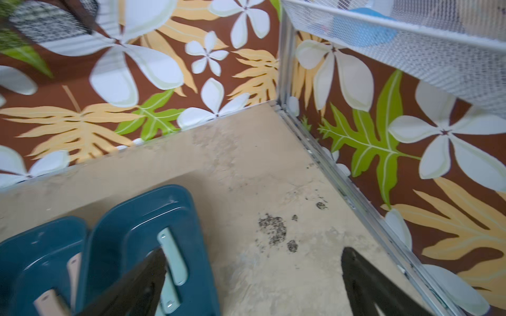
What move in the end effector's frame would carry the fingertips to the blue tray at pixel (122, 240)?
Move 23.7 centimetres left, 18.2 centimetres down and 16.1 centimetres forward.
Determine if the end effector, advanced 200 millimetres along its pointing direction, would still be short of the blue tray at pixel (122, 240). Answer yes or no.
no
